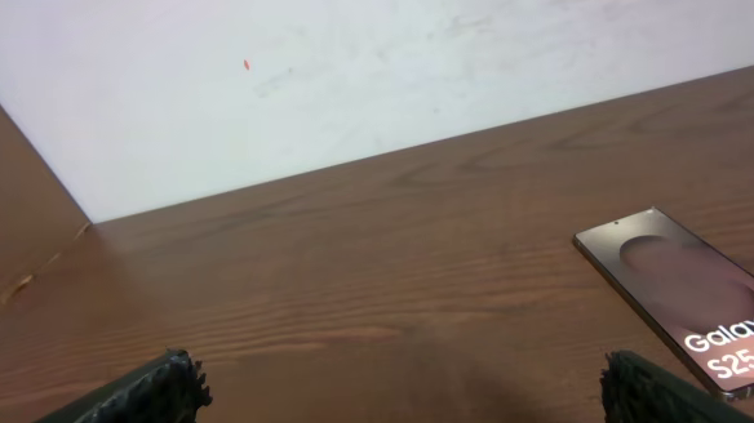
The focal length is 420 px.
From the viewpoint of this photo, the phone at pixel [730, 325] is 26 centimeters away.
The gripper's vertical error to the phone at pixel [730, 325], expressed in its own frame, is 10 centimeters down.
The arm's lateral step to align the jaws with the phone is 21 centimeters right.
